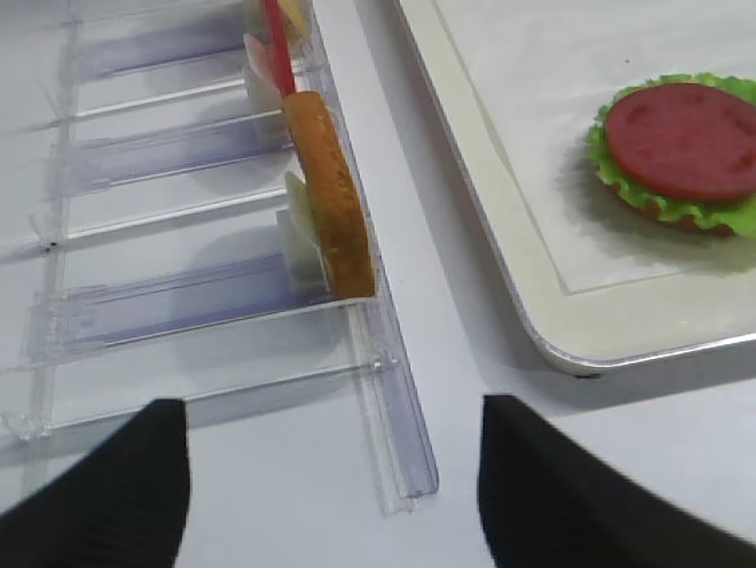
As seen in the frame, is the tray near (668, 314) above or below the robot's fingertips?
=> Above
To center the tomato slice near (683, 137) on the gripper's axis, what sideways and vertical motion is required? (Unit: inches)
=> 7.0 right, 0.8 up
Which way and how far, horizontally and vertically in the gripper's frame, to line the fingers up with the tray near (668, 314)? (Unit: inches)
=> 6.3 right, 2.1 down
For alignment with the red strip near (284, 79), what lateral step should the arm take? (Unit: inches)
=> 0.9 left
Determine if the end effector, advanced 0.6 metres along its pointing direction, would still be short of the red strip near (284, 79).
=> No
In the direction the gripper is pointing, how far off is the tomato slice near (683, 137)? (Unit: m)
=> 0.233
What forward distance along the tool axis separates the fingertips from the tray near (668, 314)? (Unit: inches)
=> 7.1
